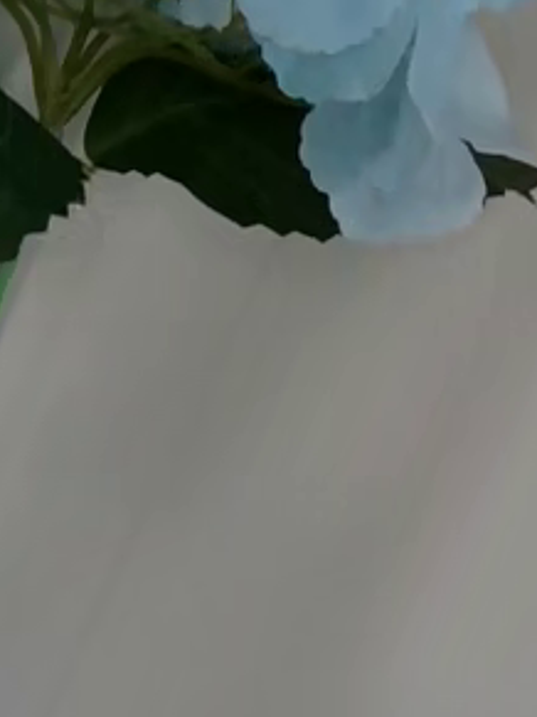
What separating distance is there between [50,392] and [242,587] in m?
0.095

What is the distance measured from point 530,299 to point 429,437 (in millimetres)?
53

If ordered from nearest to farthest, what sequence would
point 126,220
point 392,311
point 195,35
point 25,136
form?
point 25,136
point 195,35
point 126,220
point 392,311

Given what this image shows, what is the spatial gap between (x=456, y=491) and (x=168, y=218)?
0.475 ft

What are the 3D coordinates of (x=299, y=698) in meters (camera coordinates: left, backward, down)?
(-0.011, -0.333, 0.115)

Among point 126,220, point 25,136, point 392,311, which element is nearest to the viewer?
point 25,136

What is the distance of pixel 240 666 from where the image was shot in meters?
0.313

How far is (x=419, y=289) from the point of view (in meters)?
0.272

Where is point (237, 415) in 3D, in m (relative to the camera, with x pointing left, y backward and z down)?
(0.008, -0.266, 0.015)

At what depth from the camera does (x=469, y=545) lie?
33.3 centimetres

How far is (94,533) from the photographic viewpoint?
0.870 feet

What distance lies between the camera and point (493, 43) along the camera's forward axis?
245 mm

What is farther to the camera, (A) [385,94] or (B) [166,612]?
(B) [166,612]

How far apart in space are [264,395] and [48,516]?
2.54 inches

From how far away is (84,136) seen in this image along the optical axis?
202 mm

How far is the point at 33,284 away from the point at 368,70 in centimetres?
10.9

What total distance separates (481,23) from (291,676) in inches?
8.45

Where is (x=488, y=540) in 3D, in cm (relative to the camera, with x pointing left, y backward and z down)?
(-7.8, -33.7, 6.4)

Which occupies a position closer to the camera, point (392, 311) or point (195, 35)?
point (195, 35)

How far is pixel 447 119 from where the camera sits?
0.181 m

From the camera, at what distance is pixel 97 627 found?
0.281 m

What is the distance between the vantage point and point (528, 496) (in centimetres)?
33.5
